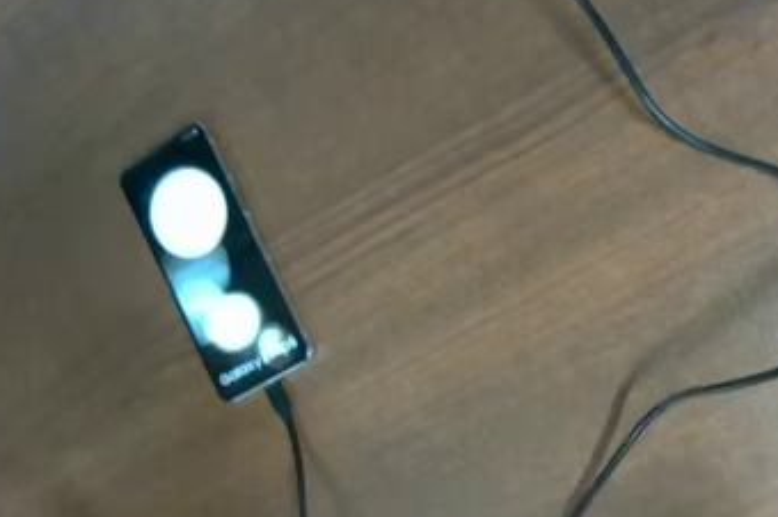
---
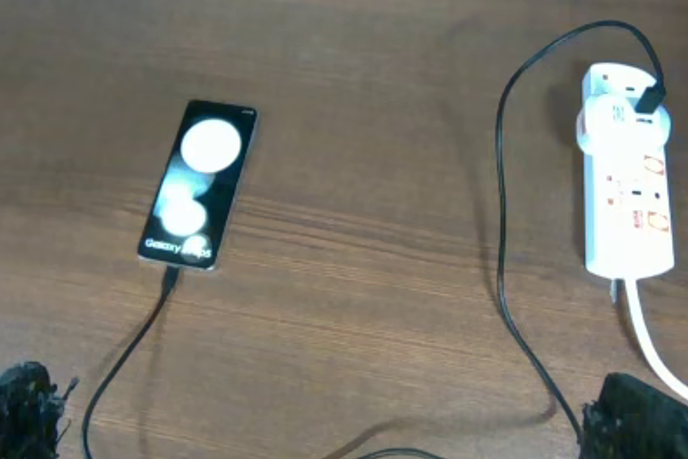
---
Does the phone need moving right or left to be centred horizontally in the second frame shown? Right.
